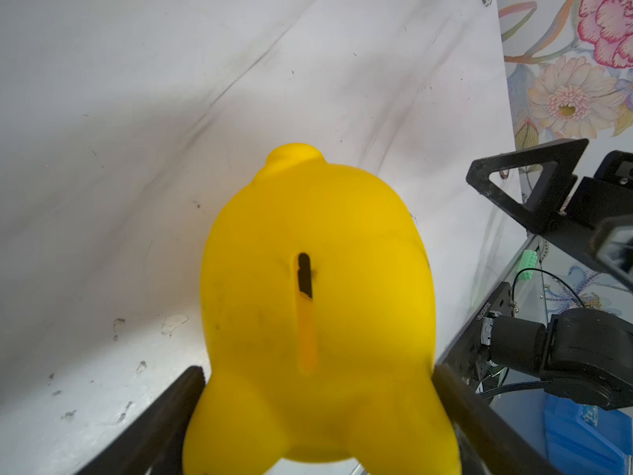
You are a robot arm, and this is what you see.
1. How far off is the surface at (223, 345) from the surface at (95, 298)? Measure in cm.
8.9 cm
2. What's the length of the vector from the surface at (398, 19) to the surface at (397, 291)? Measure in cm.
30.0 cm
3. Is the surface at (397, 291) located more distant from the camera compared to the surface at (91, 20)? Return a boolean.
false
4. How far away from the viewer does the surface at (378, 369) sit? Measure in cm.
7.4 cm
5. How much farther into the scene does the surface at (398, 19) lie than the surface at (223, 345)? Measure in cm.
19.0 cm
